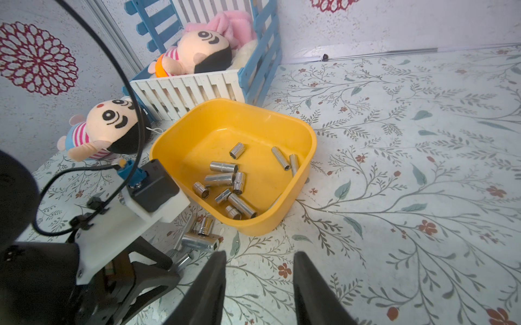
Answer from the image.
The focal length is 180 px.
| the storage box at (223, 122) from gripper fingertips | 31.3 centimetres |
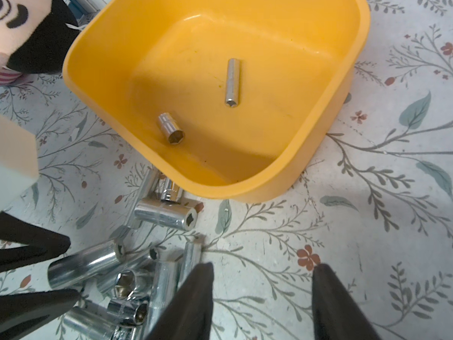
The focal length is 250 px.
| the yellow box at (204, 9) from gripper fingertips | 27.8 centimetres |
